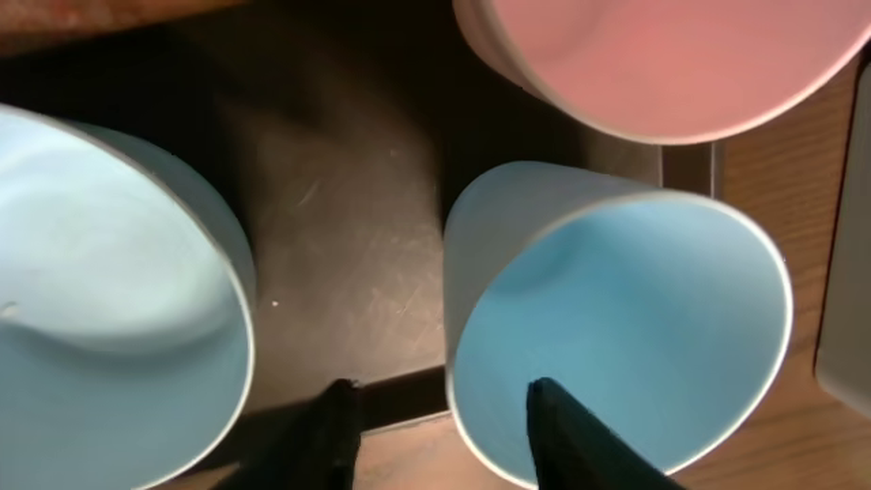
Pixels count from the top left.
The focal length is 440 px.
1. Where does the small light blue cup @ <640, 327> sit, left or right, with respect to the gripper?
Right
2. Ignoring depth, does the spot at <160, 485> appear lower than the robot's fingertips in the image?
Yes
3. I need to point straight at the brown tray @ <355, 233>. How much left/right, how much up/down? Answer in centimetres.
Left by 3 centimetres and up by 0 centimetres
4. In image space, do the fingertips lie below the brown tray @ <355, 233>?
Yes
